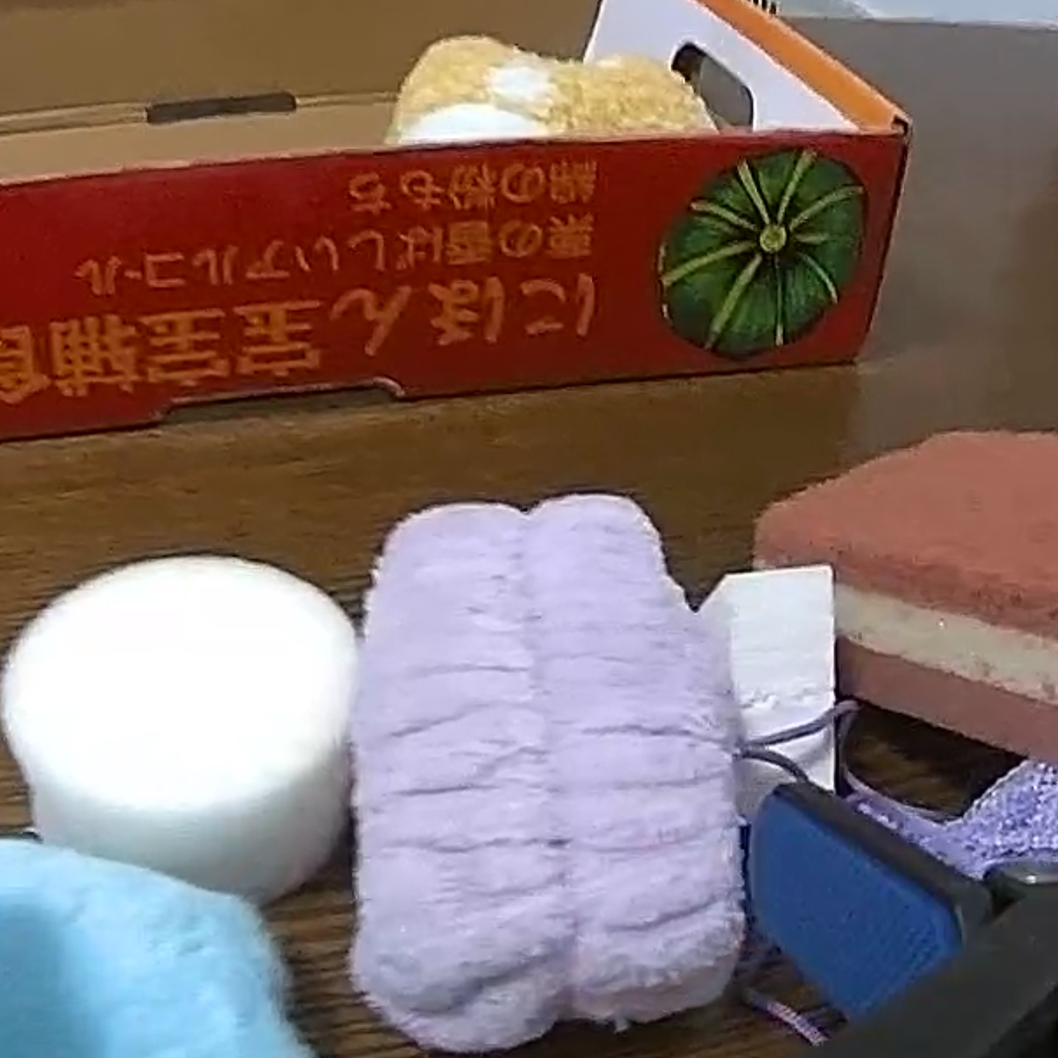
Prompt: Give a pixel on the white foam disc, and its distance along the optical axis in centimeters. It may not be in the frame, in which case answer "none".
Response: <181, 713>, 20 centimetres

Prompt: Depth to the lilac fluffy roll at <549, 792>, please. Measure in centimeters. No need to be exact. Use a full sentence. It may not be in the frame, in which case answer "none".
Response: The camera depth at the lilac fluffy roll at <549, 792> is 17 centimetres.

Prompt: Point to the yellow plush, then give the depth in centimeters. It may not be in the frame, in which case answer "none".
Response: <549, 91>, 36 centimetres

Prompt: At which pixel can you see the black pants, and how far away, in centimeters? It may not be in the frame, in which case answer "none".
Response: none

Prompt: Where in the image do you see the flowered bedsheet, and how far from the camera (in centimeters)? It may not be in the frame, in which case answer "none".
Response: none

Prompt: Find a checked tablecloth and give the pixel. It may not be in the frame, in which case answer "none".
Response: none

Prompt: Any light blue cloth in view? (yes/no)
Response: yes

